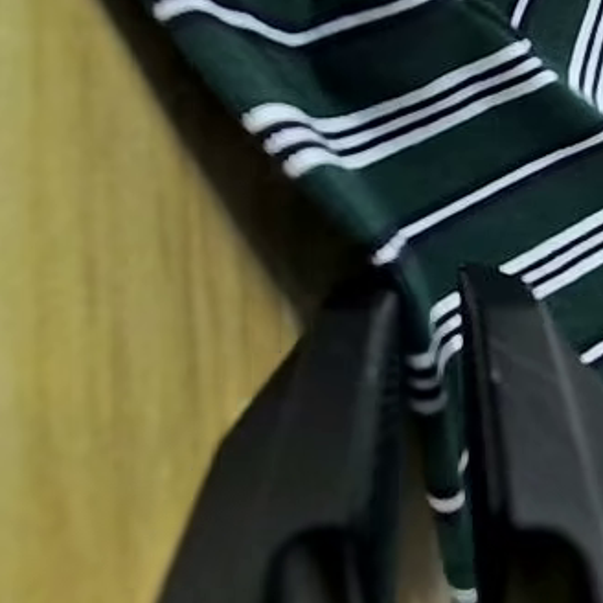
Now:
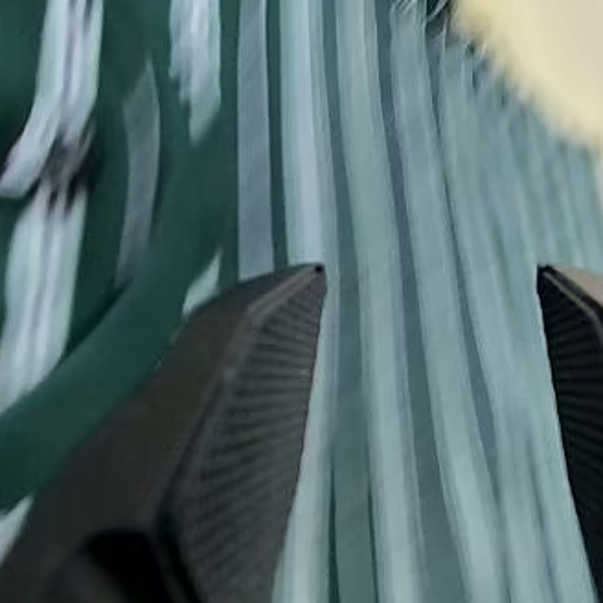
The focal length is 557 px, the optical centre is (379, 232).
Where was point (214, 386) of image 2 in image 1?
on the gripper
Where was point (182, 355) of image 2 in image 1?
on the gripper
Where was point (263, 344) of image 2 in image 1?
on the gripper
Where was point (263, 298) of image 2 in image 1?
on the gripper
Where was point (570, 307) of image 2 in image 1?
on the gripper
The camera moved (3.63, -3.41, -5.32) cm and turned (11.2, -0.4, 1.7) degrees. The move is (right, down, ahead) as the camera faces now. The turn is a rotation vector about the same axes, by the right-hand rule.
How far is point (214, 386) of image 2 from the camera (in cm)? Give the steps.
Match in image 1: it moves with the camera, so can't triangulate
Estimated depth ≈ 6.1 cm
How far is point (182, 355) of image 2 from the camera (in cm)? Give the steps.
Match in image 1: it moves with the camera, so can't triangulate
Estimated depth ≈ 6.6 cm
